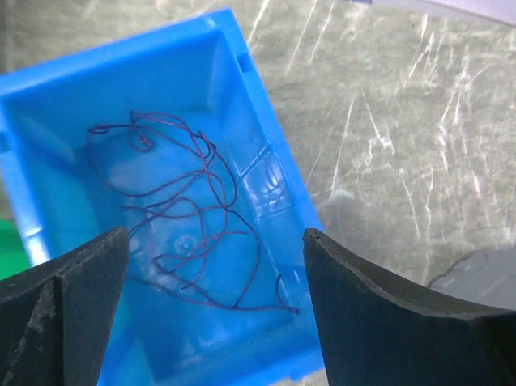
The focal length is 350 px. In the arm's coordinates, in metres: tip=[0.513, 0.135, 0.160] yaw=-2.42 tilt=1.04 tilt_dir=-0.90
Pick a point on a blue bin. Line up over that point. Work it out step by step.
Blue bin: at (176, 70)
Where the gripper would land: (204, 241)
Gap right in the picture ≈ -0.022 m
Gap up in the picture ≈ 0.111 m
Picture right, in the arm's axes = (cos(yaw), sin(yaw)) = (cos(-2.42), sin(-2.42)) = (-0.751, -0.661)
Picture up, in the arm's axes = (-sin(yaw), cos(yaw)) = (0.661, -0.751)
Move = gap right * picture right + gap up * picture up = -0.022 * (-0.751, -0.661) + 0.111 * (0.661, -0.751) = (0.090, -0.069) m
New position = tip + move = (0.513, 0.135) + (0.090, -0.069) = (0.603, 0.066) m
Length of the move = sqrt(0.090^2 + (-0.069)^2) = 0.113 m
Lined up before the move (within 0.02 m)? 0.113 >= 0.02, so no
